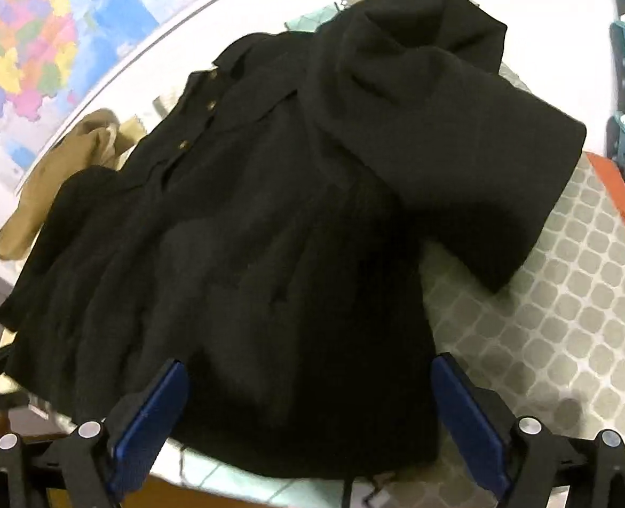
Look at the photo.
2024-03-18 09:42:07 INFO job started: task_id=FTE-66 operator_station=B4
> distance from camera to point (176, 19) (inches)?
15.9
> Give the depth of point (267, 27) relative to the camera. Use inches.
17.0
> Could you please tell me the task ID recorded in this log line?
FTE-66
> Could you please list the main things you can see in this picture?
I can see a black garment, a brown piece of fabric, a colourful map, a patterned grey surface and two gripper fingers with blue pads.
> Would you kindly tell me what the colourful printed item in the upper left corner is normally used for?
It looks like a map, which is normally used for showing where places are.
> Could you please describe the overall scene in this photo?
A black garment with buttons is spread out in the middle of the view, over a surface with a patterned grey area. A brown piece of fabric lies to the left, and part of a colourful map shows in the upper left corner. Two gripper fingers with blue pads reach in from the bottom corners.
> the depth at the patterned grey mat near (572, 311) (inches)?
3.8
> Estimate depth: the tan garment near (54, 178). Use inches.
16.5
